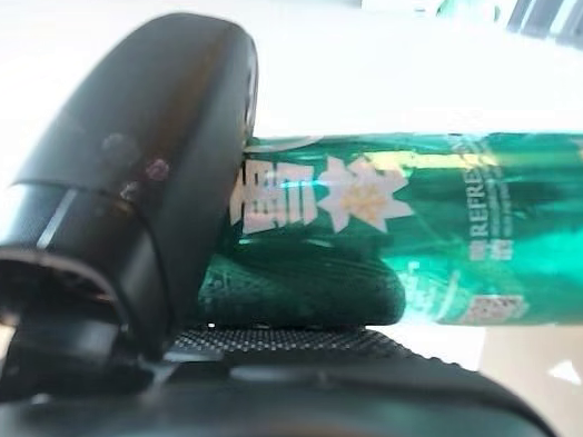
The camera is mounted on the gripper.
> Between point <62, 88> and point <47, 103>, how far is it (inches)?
0.9 inches or so.
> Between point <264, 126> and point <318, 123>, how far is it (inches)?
1.7 inches or so.
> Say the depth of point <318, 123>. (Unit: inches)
I'd say 11.1 inches.
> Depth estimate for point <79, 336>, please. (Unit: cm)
Close to 4.8 centimeters.
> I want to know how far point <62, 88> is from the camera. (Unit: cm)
The camera is 25.8 centimeters from point <62, 88>.
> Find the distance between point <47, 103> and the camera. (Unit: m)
Approximately 0.263 meters.
